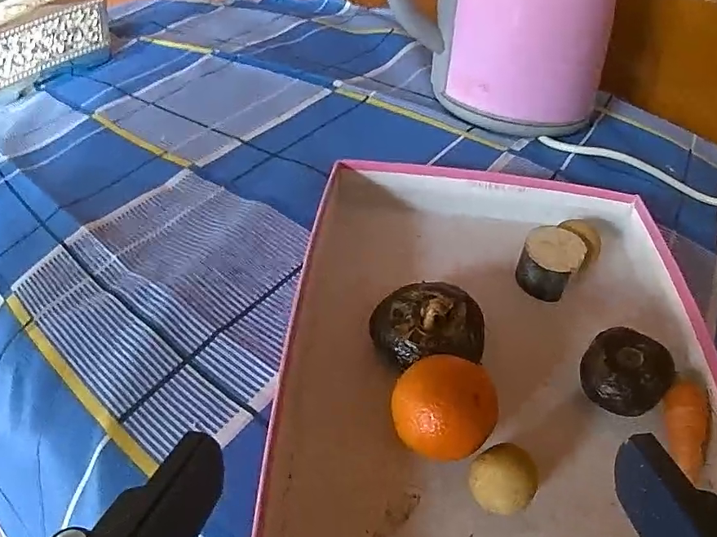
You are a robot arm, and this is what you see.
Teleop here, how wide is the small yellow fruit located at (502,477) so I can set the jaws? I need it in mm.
I'd put it at 24 mm.
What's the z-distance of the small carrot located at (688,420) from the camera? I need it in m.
0.188 m from the camera.
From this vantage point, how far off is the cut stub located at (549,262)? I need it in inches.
Looks like 9.5 in.
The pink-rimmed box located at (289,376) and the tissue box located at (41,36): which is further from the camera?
The tissue box.
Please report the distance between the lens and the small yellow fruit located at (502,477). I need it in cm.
It's 15.9 cm away.
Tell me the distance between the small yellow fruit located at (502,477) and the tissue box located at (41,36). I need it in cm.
Just about 59.4 cm.
